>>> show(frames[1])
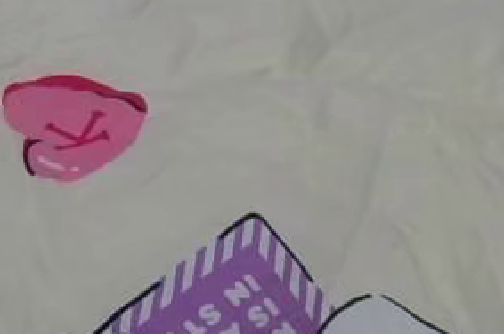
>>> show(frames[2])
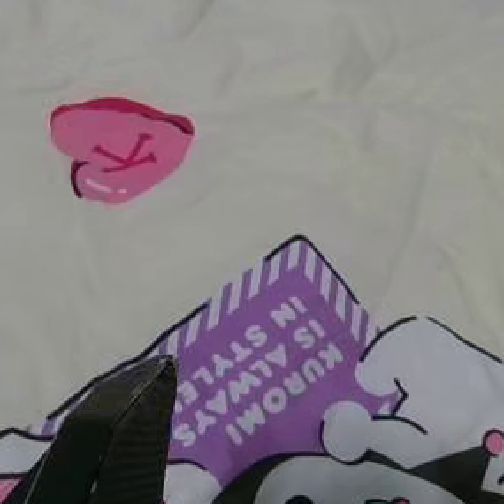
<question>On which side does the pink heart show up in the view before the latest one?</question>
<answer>Left.</answer>
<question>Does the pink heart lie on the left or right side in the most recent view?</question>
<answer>Left.</answer>
